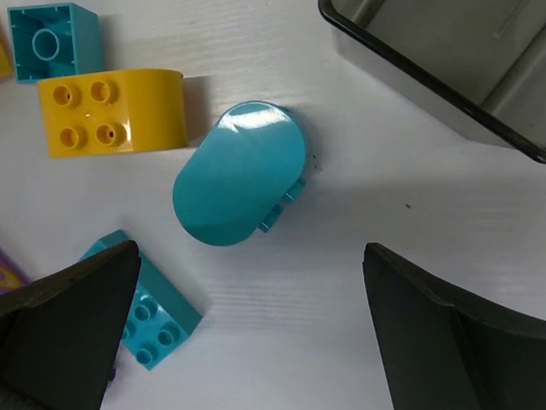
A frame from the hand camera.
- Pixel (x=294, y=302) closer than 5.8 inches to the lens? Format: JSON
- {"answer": false}
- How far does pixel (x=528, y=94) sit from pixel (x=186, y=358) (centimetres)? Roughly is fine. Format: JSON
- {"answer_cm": 20}
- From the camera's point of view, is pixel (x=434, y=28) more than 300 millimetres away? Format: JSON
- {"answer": false}
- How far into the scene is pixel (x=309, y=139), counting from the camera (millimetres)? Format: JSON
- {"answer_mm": 177}
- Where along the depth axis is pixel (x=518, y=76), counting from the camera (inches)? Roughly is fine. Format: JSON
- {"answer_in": 6}
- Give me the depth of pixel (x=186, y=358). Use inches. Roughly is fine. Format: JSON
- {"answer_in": 8}
